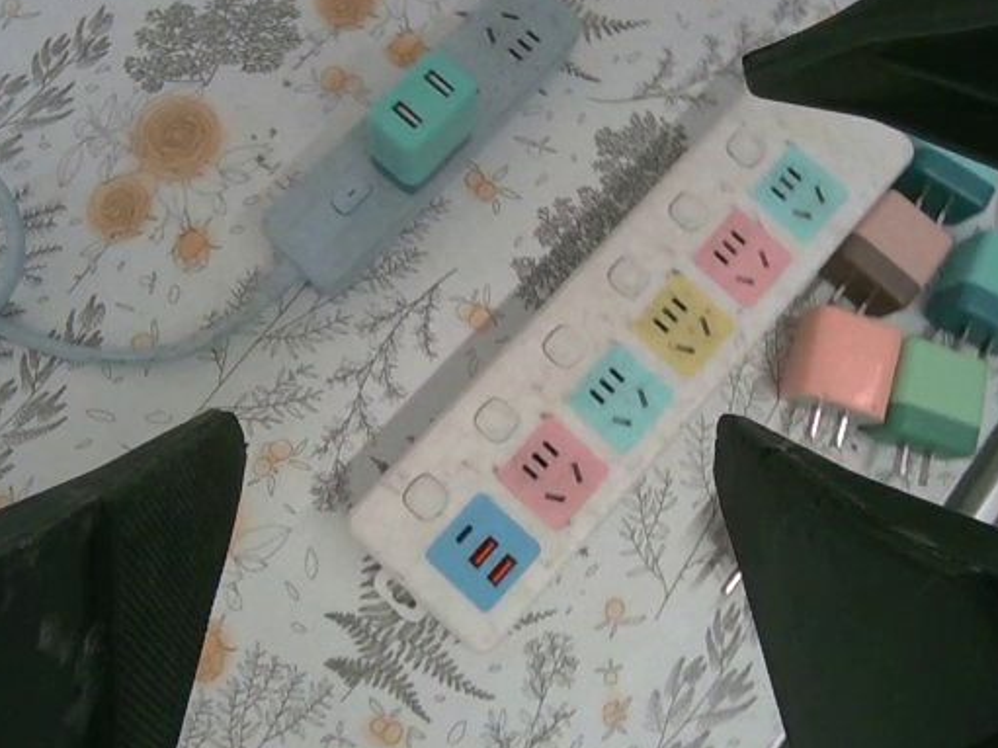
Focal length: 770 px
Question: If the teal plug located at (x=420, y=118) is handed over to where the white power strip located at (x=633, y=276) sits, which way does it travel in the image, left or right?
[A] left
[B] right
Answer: B

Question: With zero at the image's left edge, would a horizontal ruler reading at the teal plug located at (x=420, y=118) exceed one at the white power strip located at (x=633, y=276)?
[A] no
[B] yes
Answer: A

